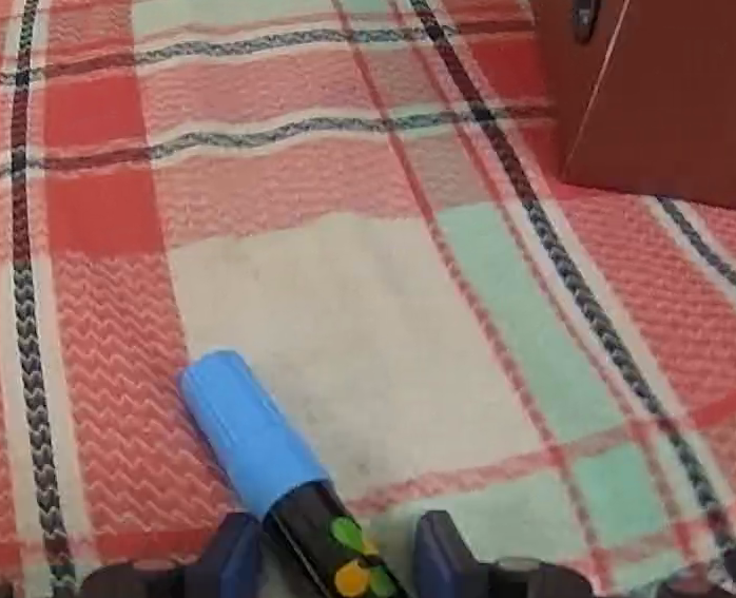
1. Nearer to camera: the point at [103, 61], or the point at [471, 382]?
the point at [471, 382]
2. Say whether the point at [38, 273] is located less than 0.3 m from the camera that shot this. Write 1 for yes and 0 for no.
1
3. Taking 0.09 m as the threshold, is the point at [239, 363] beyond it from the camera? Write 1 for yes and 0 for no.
1
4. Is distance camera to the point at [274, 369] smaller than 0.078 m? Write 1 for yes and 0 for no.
0
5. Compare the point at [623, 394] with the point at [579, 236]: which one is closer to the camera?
the point at [623, 394]
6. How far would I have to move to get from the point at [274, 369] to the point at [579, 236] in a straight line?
0.101 m
